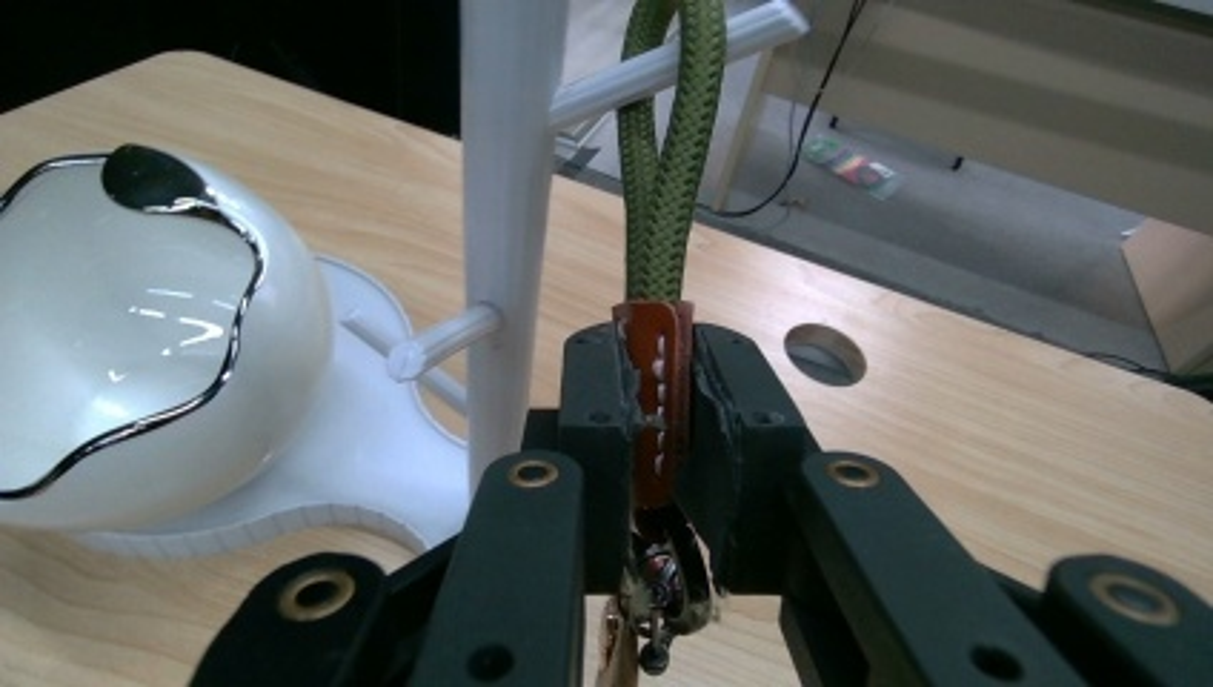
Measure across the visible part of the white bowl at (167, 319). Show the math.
Actual size: about 11.9 cm
Opposite edges: (165, 156), (165, 516)
Apparent size = 516 - 156 = 360 px
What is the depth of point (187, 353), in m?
0.26
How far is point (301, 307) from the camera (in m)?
0.22
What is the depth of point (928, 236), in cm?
174.1
